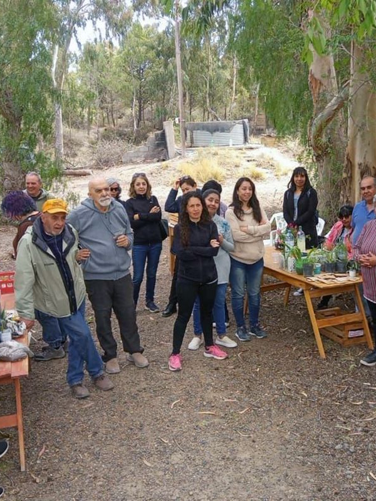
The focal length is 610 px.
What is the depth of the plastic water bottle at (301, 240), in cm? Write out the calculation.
Endpoints: (300, 229), (301, 252)
True size ≈ 24.4 cm
Size in the image = √((301 - 300)² + (252 - 229)²) = 23 px
Depth = focal length · true size / size in the image = 610 · 24.4 / 23 = 647.1 cm
